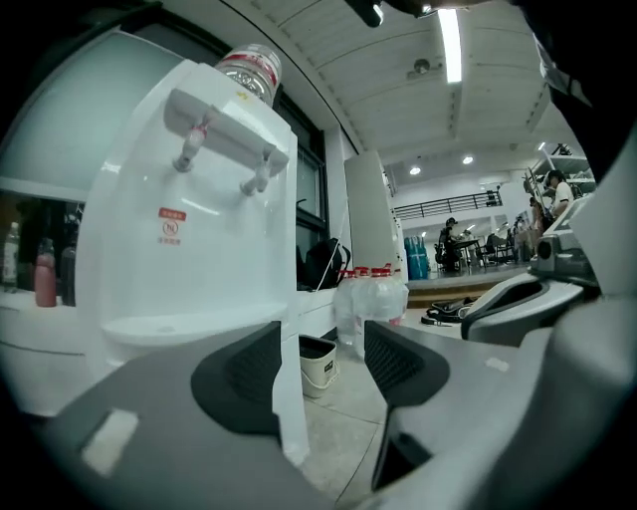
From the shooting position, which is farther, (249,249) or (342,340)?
(342,340)

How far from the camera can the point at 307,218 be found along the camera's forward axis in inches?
54.30

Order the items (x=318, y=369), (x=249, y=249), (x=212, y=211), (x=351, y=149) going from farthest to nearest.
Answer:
(x=351, y=149) > (x=318, y=369) > (x=249, y=249) > (x=212, y=211)

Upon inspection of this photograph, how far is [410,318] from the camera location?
51.96 inches

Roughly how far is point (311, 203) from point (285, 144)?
132.6 centimetres

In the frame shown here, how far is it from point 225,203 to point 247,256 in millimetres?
88

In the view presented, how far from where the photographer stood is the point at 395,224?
4.864 ft

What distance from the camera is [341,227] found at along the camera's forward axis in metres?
1.521

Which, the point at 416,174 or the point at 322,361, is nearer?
the point at 322,361

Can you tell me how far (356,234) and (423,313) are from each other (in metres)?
1.131

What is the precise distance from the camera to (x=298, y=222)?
1.414 meters

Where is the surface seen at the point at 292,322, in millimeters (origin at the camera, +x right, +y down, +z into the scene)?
(-51, 123, 247)

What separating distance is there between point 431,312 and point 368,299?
2.845 feet

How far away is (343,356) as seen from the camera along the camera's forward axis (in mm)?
789

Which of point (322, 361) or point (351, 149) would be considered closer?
point (322, 361)

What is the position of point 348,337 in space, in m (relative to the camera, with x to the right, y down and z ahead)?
(0.183, 0.561, 0.908)

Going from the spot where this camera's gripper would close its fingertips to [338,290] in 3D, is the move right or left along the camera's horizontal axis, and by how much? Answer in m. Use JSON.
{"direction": "right", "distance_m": 0.118}

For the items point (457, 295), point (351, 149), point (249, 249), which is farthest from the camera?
point (351, 149)

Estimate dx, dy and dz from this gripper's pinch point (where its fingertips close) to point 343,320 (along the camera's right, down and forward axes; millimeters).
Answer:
(146, 404, 847)

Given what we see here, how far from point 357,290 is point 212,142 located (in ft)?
2.922

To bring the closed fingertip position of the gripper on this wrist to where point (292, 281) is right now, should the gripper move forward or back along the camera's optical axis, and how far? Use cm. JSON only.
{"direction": "forward", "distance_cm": 15.6}

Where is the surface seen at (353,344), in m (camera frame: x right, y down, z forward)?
(0.207, 0.580, 0.853)

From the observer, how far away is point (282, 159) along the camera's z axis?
274 mm

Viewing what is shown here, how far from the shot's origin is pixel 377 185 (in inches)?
55.17

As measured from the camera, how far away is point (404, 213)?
6464 mm

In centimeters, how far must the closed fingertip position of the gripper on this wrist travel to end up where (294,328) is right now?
17.2

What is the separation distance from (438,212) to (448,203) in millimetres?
631
